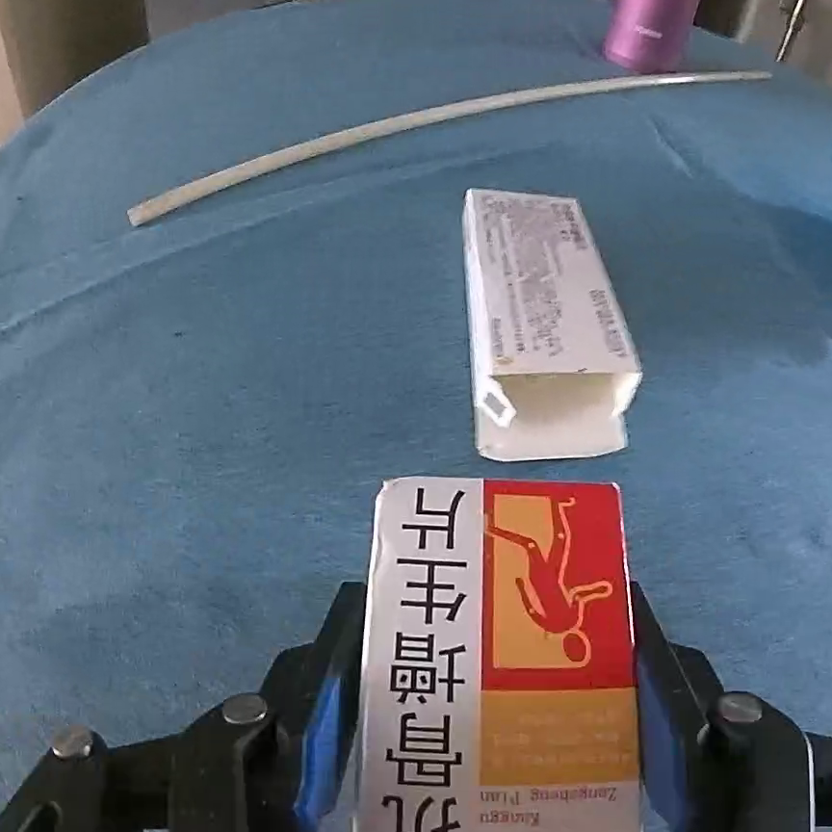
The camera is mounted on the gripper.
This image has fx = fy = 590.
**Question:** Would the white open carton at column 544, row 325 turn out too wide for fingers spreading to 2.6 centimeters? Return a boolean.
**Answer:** true

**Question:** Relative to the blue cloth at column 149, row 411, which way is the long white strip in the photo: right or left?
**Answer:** right

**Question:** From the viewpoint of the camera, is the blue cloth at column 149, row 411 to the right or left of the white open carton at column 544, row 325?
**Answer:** left

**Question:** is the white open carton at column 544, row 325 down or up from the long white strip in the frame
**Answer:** down

